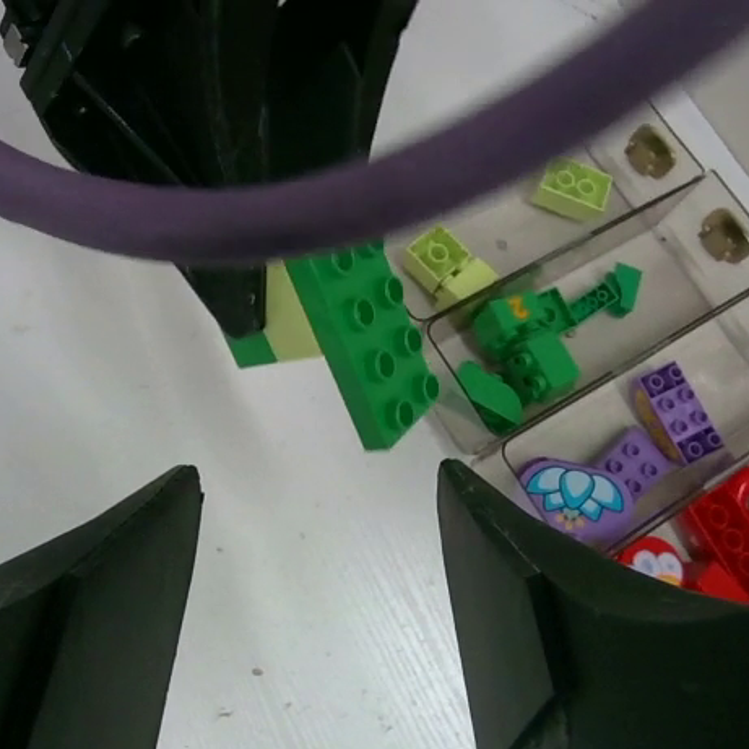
In a horizontally flipped copy of this photo, is the small dark green lego at <350, 293> to the right or left of the yellow-green lego at <574, 190>? right
If the photo were rotated 90 degrees counterclockwise, would the small dark green lego at <350, 293> appear above or below the purple lego at <671, 413>? below
In an upside-down mirrored copy of this picture, flipped only top to bottom, which half holds the purple lego at <671, 413>: left or right? right
Which of the yellow-green lego at <574, 190> or the purple lego at <671, 413> has the larger y coordinate if y increases downward in the image? the purple lego
If someone said the purple lego at <671, 413> is nearer the camera than the small dark green lego at <350, 293>, would they be right or wrong? wrong
